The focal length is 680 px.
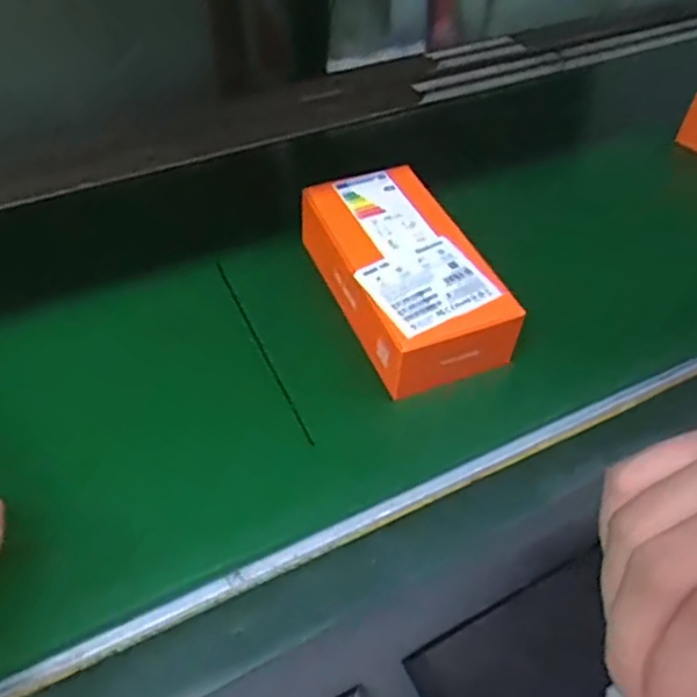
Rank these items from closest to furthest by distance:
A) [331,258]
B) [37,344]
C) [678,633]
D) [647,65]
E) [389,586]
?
[678,633]
[389,586]
[331,258]
[37,344]
[647,65]

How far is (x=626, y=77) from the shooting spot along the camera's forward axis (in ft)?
2.618

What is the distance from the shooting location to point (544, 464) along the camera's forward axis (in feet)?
1.504

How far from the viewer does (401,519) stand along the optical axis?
43.0 centimetres

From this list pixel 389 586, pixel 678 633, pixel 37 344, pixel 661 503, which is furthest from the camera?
pixel 37 344

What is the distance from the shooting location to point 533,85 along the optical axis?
741 mm

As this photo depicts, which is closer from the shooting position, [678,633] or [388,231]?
[678,633]

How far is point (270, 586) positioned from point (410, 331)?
18.5cm

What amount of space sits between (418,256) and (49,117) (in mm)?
1251

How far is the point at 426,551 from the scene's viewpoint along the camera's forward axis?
413mm

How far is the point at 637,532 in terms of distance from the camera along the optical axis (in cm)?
18.7

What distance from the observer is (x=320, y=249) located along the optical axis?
0.565 m

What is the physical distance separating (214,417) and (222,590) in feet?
0.787

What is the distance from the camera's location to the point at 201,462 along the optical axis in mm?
643

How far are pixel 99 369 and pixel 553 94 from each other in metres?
0.566

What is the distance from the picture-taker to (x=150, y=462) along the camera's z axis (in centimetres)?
64.7

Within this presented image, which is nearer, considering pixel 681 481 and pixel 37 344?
pixel 681 481

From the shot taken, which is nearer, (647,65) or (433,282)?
(433,282)

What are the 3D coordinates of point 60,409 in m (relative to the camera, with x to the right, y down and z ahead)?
(-0.263, 0.056, 0.626)

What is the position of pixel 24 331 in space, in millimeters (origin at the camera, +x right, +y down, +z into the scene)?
(-285, -15, 604)

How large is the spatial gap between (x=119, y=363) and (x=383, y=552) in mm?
318

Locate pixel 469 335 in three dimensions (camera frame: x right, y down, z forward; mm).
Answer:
(82, -9, 461)

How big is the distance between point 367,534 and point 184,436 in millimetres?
270
